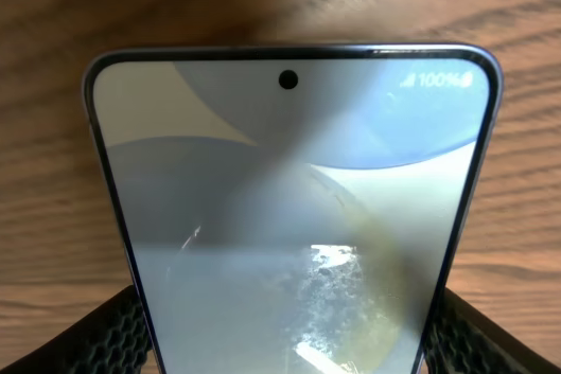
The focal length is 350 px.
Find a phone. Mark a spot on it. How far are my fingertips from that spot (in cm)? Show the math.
Where the fingertips would meet: pixel (274, 307), depth ~ 9.5 cm
Phone: pixel (292, 156), depth ~ 6.8 cm
Ahead = object depth - fingertip depth = 6.8 - 9.5 = -2.7 cm
Right of the fingertips ~ 0.4 cm
Down from the fingertips ~ -3.9 cm
Total distance = sqrt(ahead**2 + right**2 + down**2) = sqrt((-2.7)**2 + 0.4**2 + (-3.9)**2) = 4.8 cm
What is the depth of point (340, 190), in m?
0.071
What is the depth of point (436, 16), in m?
0.092
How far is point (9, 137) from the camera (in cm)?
10.4
